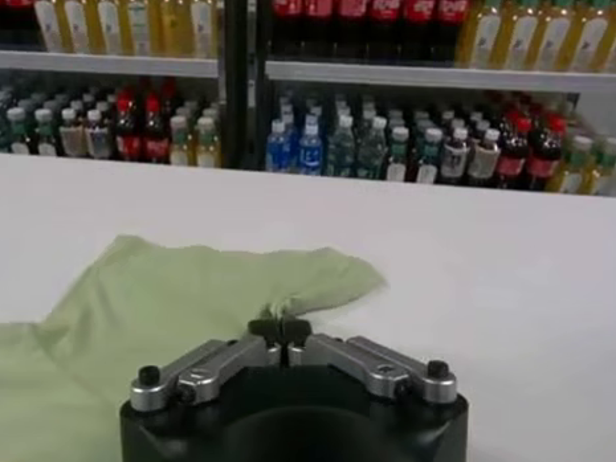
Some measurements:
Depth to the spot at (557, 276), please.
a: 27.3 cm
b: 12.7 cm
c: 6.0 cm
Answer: a
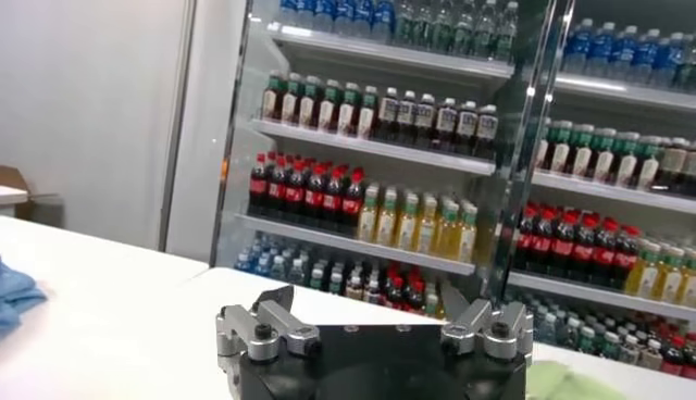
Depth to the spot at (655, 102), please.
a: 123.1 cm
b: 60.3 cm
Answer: a
